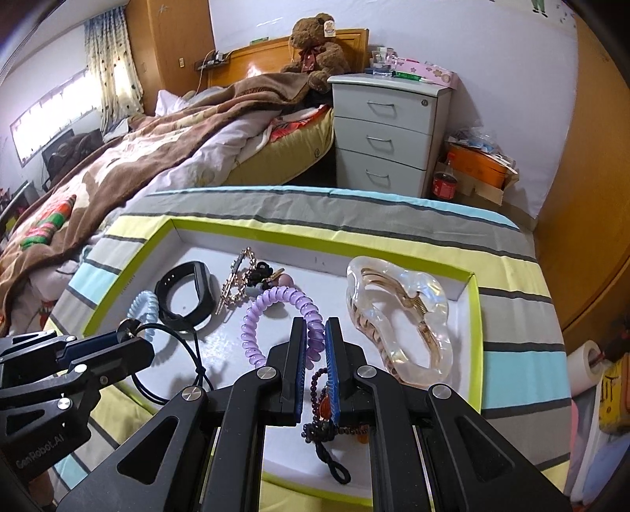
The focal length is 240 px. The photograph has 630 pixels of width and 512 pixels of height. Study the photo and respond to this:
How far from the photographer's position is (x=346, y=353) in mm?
92

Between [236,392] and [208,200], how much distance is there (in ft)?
0.91

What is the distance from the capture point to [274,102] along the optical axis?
0.75 metres

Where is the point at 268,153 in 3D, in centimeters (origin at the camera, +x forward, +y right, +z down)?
(72.8, -14.7, -36.5)

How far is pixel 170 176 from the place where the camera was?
48.7 cm

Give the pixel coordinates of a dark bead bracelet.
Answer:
[321, 417]

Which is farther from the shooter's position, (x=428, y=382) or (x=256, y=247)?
(x=256, y=247)

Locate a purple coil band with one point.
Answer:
[272,299]

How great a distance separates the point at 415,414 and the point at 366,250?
121 mm

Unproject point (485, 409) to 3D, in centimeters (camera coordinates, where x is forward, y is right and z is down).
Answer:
(10.9, 11.5, 9.7)

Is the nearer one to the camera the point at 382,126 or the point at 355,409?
the point at 355,409

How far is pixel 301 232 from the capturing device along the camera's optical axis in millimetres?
232

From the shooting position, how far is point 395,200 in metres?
0.26

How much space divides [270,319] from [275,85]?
3.386 ft

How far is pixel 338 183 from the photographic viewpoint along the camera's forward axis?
1047 millimetres

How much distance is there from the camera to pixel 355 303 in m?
0.13

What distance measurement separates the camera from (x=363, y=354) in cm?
9.2

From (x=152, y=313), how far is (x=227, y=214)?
151 mm

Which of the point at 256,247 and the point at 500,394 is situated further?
the point at 256,247
